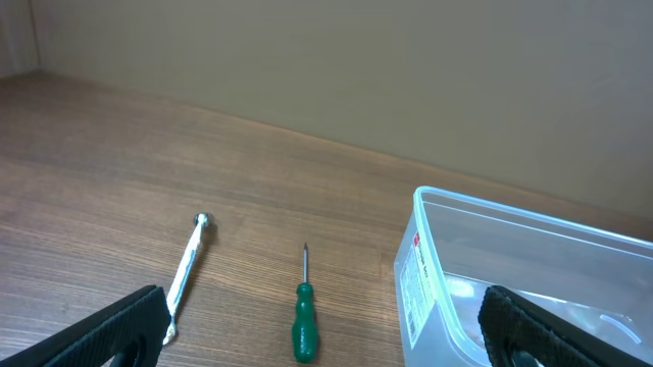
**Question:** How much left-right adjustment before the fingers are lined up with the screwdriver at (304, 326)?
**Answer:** Left 1.8 centimetres

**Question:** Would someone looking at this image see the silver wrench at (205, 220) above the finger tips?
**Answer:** Yep

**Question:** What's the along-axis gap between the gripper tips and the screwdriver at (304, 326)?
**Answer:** 11.5 centimetres

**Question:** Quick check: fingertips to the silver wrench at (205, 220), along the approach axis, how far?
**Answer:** 21.4 centimetres

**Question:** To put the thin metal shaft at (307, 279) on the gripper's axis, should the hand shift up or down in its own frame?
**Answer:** Down

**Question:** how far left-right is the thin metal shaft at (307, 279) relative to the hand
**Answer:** Left 2.0 centimetres

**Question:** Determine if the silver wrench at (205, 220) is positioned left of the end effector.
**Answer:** Yep

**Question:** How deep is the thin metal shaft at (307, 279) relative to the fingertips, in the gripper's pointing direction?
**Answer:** 17.7 centimetres

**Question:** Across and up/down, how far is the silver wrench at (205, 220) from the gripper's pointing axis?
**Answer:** Left 12.4 centimetres and down 10.9 centimetres

